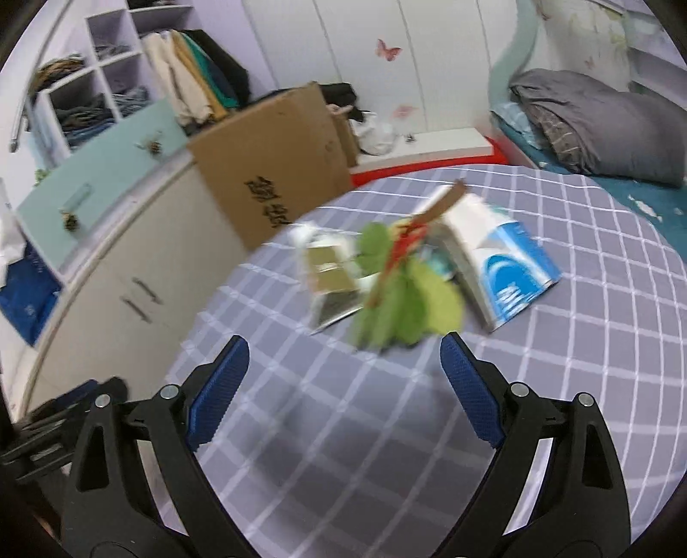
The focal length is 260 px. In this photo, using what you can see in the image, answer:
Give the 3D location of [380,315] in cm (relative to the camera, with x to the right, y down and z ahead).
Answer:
(2.3, 3.3, 17.2)

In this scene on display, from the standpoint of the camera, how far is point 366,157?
3.916ft

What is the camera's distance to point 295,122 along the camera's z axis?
68.3cm

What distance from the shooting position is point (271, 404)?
0.164 metres

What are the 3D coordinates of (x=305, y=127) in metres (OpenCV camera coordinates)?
(-0.117, -0.406, 0.704)

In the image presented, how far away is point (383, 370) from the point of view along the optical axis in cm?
16.3

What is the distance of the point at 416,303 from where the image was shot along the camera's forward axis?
17.2cm

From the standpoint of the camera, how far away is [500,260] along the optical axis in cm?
15.8

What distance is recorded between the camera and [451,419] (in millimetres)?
126

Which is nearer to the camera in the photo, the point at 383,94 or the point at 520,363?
the point at 520,363

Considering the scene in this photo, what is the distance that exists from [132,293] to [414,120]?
1467 mm

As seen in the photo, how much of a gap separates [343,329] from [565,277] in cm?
18.7

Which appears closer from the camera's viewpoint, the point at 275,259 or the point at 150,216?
the point at 275,259

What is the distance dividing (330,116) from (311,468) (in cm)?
107.9

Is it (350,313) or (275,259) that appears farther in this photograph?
(275,259)

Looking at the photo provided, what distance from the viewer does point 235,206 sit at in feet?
3.077

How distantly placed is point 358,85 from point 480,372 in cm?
143.8

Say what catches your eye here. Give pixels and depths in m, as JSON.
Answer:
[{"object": "green leafy scrap", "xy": [408, 301], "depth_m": 0.174}]
